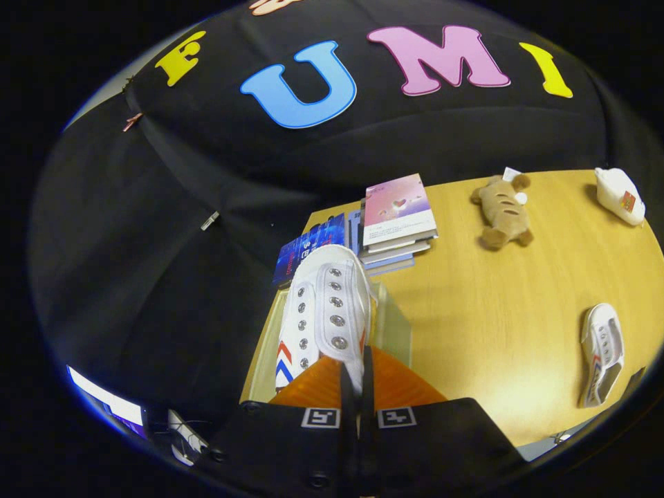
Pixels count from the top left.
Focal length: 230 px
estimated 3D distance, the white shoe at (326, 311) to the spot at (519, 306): 370 millimetres
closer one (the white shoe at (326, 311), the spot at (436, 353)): the white shoe at (326, 311)
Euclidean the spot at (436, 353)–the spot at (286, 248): 544 millimetres
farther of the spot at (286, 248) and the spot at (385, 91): the spot at (286, 248)
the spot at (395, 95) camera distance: 463 millimetres
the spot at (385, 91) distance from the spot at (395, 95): 30 millimetres
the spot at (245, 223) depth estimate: 985 millimetres
